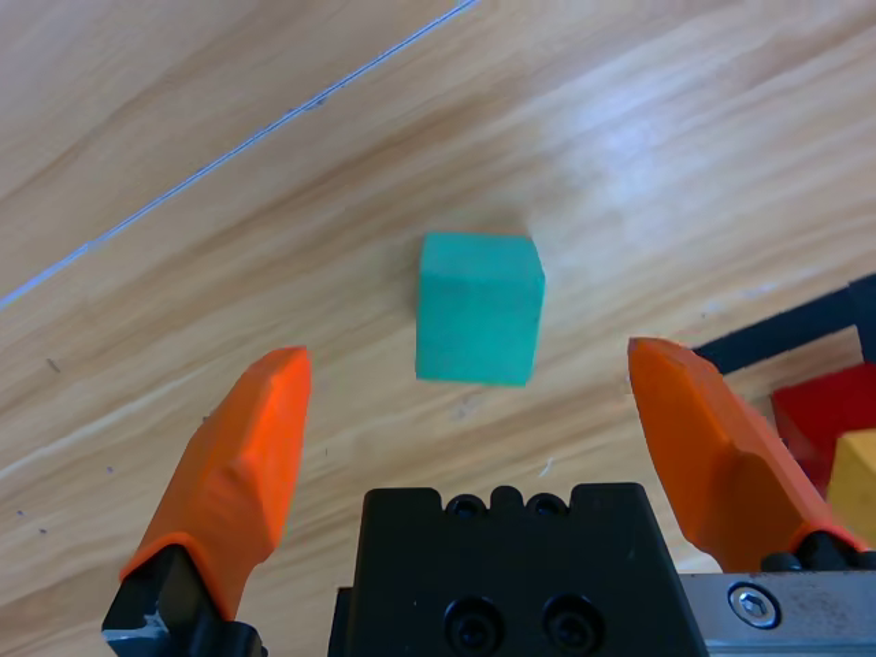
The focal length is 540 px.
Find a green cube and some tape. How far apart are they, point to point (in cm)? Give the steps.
Green cube: pixel (479, 308), depth ≈ 17.2 cm
Tape: pixel (794, 330), depth ≈ 21.6 cm
Offset in the image plane ≈ 13.1 cm
Depth offset = 21.6 - 17.2 = 4.4 cm
Straight-line distance = sqrt(offset in the image plane^2 + depth offset^2) = sqrt(13.1^2 + 4.4^2) = 13.8 cm
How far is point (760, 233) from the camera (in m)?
0.197
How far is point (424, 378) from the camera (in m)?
0.186
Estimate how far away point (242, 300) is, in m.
0.221
